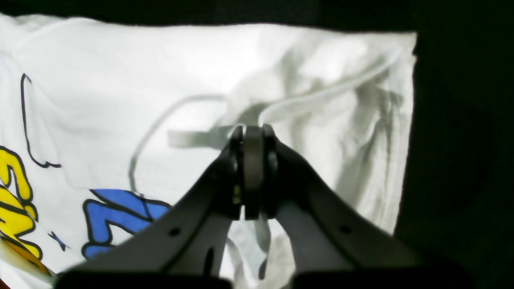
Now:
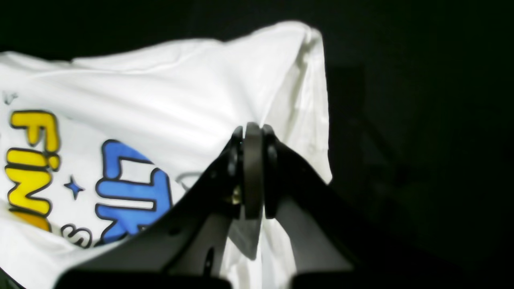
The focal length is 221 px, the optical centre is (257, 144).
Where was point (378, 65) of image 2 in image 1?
[498, 175]
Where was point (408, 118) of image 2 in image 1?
[505, 249]
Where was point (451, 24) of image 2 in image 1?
out of view
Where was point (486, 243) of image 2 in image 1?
out of view
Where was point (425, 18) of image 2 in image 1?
out of view
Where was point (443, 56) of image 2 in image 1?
out of view
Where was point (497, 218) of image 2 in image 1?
out of view
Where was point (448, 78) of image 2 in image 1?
out of view
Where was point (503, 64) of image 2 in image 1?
out of view
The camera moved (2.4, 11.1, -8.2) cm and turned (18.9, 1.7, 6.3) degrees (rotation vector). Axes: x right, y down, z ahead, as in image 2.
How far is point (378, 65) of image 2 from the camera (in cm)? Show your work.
In image 1: (498, 175)
Lens distortion: too large to triangulate
Depth ≈ 19.3 cm
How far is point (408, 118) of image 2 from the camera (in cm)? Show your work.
In image 1: (505, 249)
Lens distortion: too large to triangulate
Depth ≈ 19.2 cm
